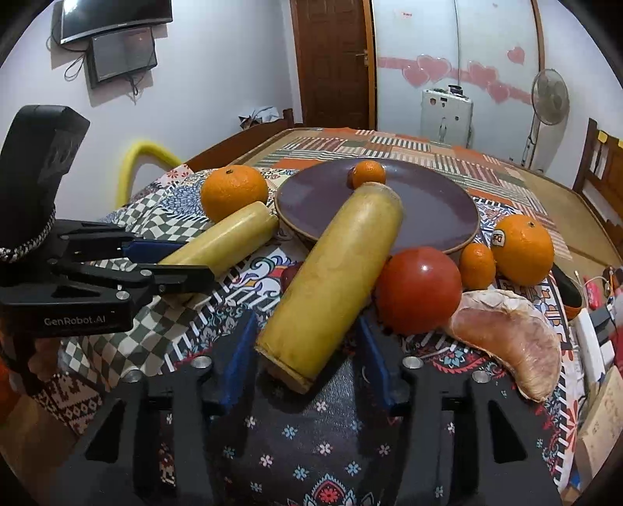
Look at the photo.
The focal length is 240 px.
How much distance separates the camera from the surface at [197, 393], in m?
0.060 meters

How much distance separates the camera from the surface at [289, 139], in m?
1.101 meters

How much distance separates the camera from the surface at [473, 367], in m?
0.105 meters

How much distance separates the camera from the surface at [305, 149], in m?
0.952 meters

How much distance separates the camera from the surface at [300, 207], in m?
0.219 meters

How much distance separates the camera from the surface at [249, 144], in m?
0.999 meters

